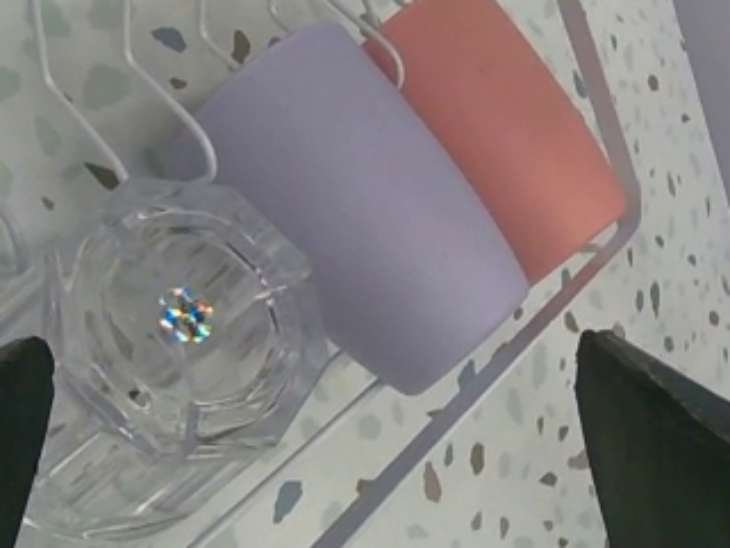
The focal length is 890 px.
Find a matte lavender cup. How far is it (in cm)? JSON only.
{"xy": [321, 146], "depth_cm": 26.0}
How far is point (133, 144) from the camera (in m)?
0.33
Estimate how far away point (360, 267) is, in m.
0.26
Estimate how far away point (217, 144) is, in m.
0.26
